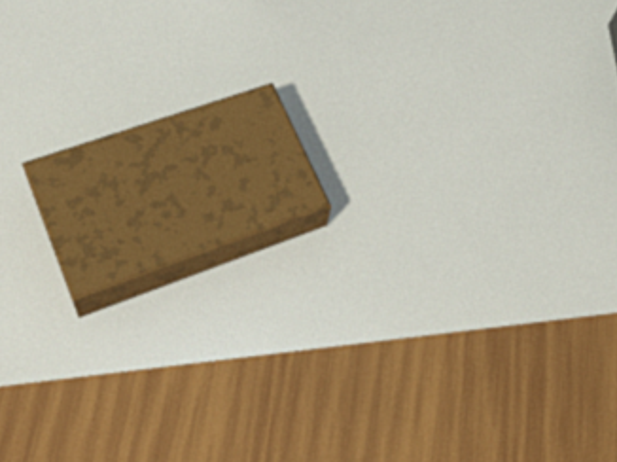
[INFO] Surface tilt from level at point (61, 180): 0°
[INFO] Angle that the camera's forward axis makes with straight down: 24°
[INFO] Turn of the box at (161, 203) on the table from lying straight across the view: 23°
